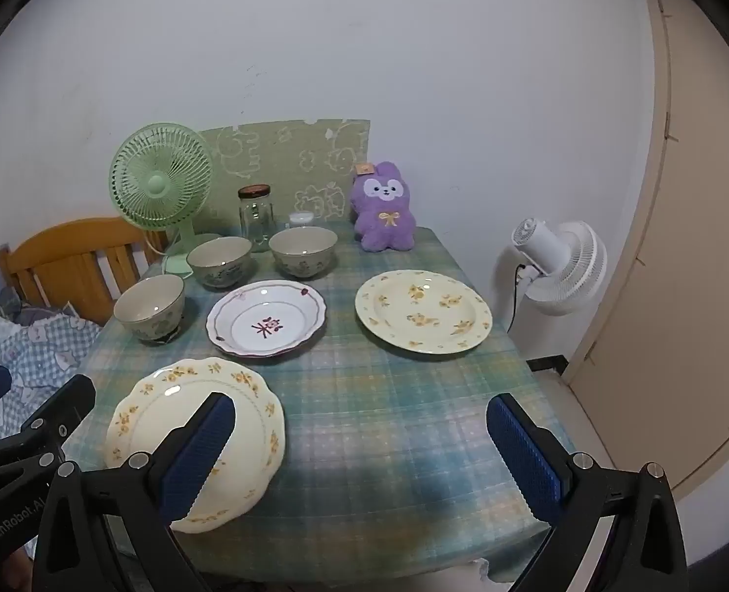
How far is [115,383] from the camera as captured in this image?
0.312 m

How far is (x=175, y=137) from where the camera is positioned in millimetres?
401

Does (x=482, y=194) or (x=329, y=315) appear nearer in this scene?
(x=329, y=315)

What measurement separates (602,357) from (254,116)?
5.028ft

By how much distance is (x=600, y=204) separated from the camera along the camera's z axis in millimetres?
811

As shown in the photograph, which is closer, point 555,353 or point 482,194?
point 482,194

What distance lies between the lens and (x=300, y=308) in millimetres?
461

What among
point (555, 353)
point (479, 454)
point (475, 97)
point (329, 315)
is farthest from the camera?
point (555, 353)

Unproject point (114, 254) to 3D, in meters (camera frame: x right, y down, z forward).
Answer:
(-0.745, -0.134, 0.669)

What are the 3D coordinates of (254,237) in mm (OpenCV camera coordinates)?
(-237, -129, 618)

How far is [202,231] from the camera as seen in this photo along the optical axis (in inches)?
28.52

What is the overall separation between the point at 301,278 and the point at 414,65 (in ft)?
1.868

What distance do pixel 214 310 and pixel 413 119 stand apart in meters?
0.611

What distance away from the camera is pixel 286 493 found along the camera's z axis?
9.29 inches

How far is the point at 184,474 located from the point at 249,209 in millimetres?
599

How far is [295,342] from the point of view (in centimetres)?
36.9

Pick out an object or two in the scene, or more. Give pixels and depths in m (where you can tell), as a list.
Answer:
- scalloped plate (167,424)
- white fan (559,266): 0.678 m

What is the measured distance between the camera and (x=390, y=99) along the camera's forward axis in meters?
0.608
